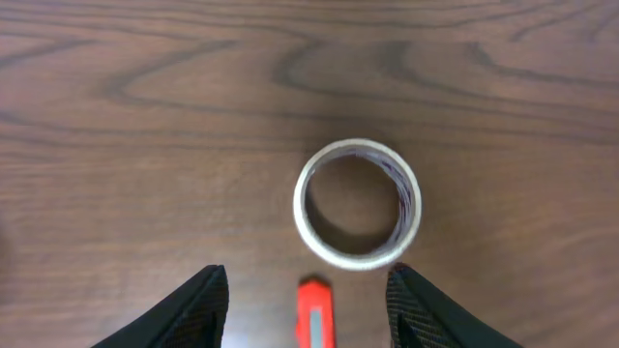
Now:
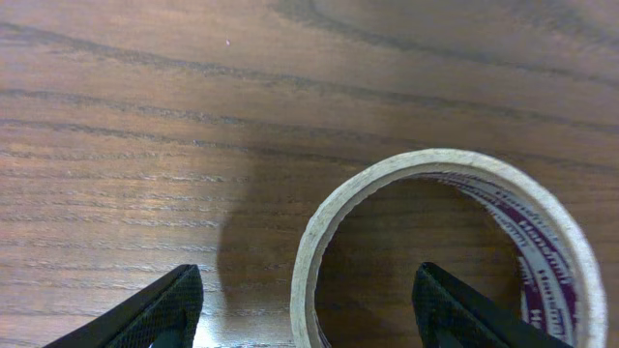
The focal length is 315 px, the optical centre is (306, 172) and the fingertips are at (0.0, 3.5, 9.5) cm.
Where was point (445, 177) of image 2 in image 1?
[355, 153]
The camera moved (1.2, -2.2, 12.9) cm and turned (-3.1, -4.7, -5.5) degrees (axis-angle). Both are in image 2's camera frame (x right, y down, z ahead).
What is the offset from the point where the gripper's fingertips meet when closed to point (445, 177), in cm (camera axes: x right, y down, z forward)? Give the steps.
Same point in image 1: (355, 153)
Lens distortion: small
With the camera's turn undone = (355, 153) rotated by (3.1, 4.7, 5.5) degrees = (385, 142)
Parallax in x = 385 − 445 = -60 px
Pixels from centre = 385 − 306 = 79 px
Depth = (focal length × move right − pixels from centre × move ahead) / parallax = (315 × 1.2 − 79 × 12.9) / (-60) = (378 − 1019.1) / (-60) = -641.1 / (-60) = 10.7 cm
Right of the camera = (x − centre x) × depth / focal length = (445 − 306) × 10.7 / 315 = 4.7 cm
Down from the camera = (y − centre y) × depth / focal length = (177 − 172) × 10.7 / 315 = 0.2 cm
From the fingertips = (right, down, depth) − fingertips = (4.7, 0.2, 10.7) − (0.0, 3.5, 9.5) = (4.7, -3.3, 1.2) cm
Between the fingers? no
